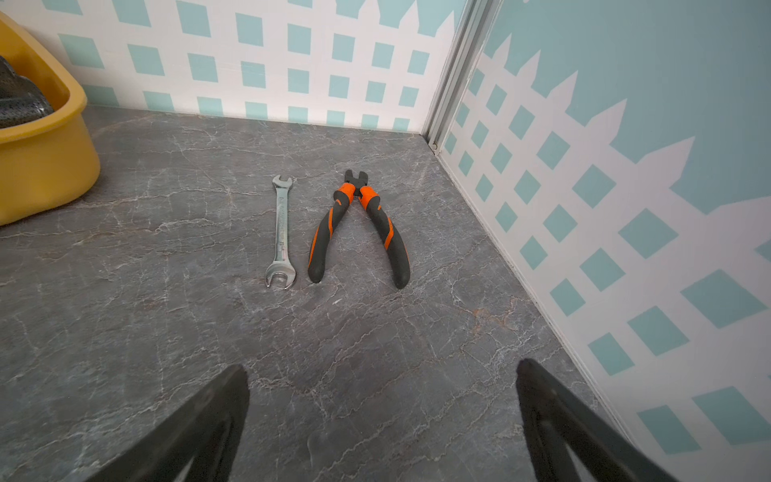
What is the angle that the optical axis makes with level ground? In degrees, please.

45

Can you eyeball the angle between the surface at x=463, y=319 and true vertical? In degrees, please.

90

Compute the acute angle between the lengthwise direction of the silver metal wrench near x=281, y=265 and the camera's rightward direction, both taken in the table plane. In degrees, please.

76

